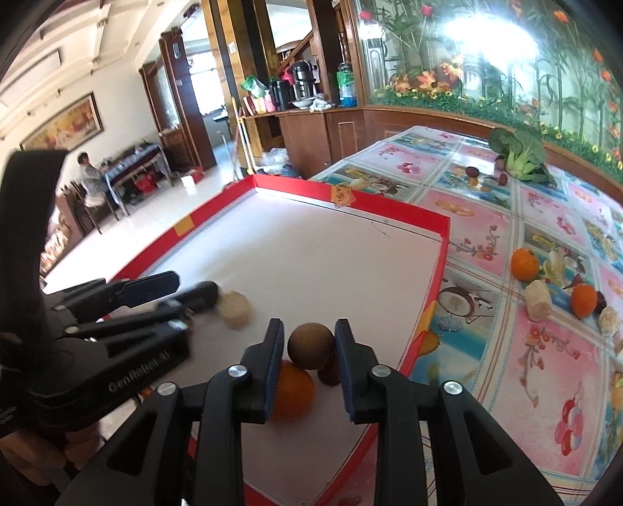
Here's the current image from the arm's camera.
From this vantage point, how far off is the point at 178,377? about 13 centimetres
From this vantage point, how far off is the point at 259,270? about 21 centimetres
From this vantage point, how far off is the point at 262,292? about 19 centimetres
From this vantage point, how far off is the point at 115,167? about 228 centimetres
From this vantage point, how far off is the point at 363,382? about 7 centimetres
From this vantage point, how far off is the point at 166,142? about 336 centimetres
